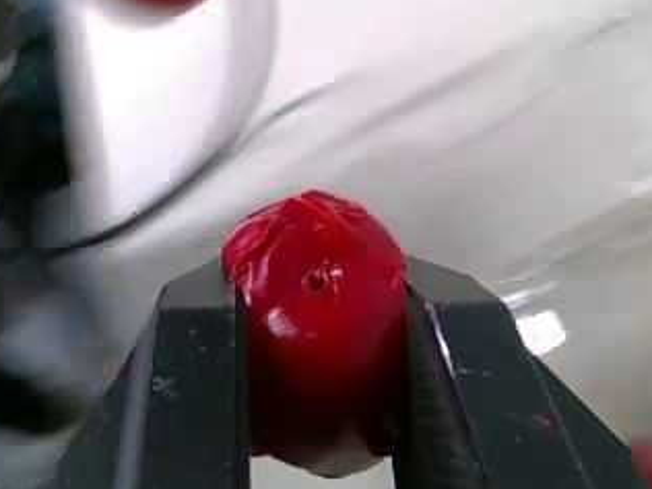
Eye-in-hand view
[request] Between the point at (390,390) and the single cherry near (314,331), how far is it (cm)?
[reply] 1.0 cm
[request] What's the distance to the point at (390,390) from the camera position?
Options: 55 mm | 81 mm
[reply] 81 mm
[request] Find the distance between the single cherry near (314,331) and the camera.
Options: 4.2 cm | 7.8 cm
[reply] 7.8 cm
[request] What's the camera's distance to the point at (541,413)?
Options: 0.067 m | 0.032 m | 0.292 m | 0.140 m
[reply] 0.067 m
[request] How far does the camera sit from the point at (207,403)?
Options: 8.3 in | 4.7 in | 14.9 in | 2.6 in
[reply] 2.6 in
